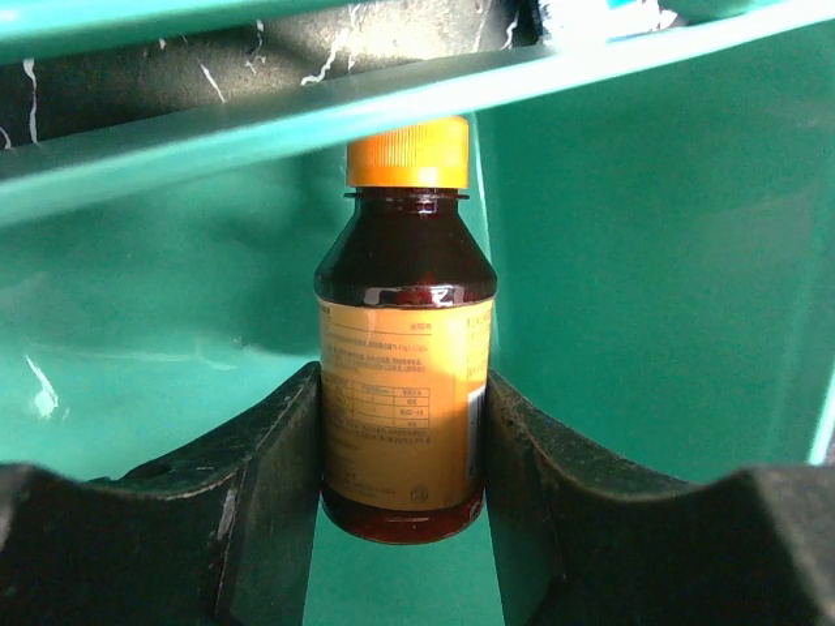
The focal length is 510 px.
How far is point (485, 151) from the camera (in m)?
0.182
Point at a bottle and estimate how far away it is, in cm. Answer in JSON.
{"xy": [405, 279], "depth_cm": 11.0}
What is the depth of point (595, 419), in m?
0.168
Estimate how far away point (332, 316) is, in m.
0.119
